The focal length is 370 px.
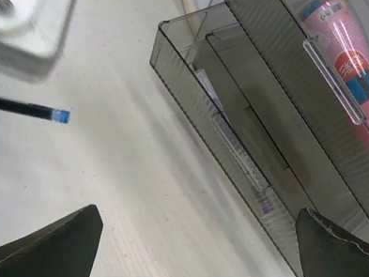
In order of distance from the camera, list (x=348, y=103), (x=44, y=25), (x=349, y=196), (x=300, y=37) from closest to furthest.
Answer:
(x=44, y=25) → (x=348, y=103) → (x=300, y=37) → (x=349, y=196)

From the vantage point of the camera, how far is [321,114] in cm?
29.0

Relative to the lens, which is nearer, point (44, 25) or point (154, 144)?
point (44, 25)

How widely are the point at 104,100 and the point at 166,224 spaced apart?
13.7 centimetres

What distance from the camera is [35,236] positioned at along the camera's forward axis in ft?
0.363

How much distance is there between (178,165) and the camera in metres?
0.372

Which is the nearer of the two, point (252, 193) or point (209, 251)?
point (252, 193)

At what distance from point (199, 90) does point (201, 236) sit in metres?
0.142

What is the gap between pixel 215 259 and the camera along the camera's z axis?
34.2 centimetres

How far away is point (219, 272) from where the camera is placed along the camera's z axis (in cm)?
33.8

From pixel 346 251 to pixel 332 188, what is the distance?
23.7 cm

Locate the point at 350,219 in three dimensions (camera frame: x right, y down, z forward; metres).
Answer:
(0.146, 0.071, 0.307)

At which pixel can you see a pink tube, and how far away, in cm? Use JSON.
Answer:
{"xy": [354, 77], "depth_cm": 27.9}

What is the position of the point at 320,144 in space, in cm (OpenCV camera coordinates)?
(11.5, 0.5, 30.4)

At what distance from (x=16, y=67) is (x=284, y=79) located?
21.9 centimetres

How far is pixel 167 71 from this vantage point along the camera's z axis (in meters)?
0.323

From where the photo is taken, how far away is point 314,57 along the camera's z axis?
0.266m

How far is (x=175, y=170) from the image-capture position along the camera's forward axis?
36.9cm
